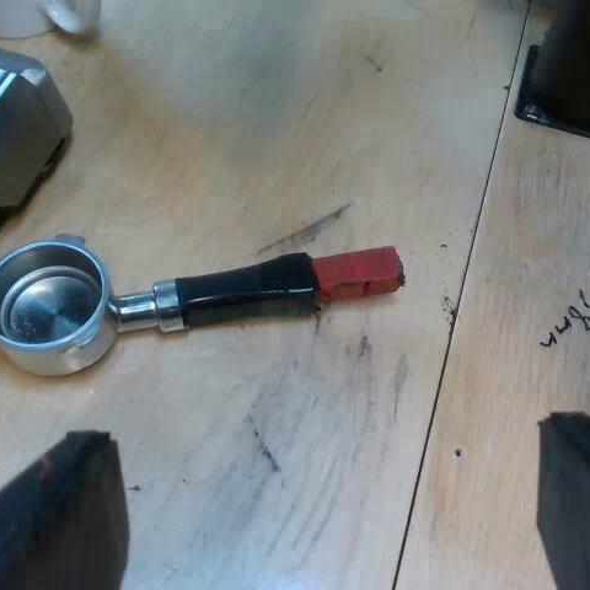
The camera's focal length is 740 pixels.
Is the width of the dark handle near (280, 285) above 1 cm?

yes

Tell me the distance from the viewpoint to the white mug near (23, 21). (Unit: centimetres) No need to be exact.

49 cm

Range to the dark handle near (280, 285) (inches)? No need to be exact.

15 in

